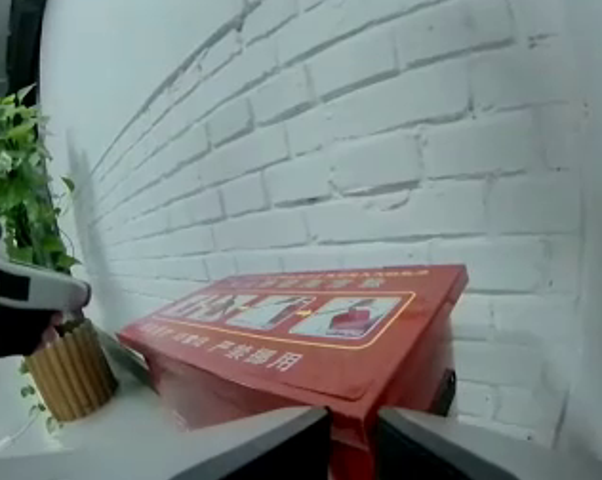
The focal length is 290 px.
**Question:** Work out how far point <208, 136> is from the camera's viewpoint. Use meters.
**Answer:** Point <208, 136> sits about 0.518 meters away.

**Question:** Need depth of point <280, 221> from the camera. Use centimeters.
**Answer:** Around 44.6 centimeters.

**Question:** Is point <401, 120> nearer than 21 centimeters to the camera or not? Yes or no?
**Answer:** no

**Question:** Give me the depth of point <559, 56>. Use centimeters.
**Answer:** Its depth is about 17.4 centimeters.

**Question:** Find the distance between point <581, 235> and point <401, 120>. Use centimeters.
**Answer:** That's roughly 21.8 centimeters.

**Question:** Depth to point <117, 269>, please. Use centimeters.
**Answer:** The depth is 117.6 centimeters.

